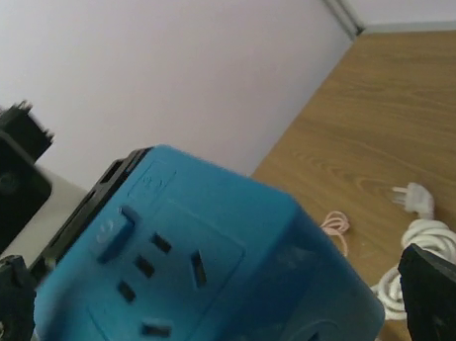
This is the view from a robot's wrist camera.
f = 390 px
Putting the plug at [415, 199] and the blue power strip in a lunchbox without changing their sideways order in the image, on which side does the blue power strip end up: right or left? left
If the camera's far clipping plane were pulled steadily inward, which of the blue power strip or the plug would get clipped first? the plug
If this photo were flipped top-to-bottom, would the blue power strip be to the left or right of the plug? left
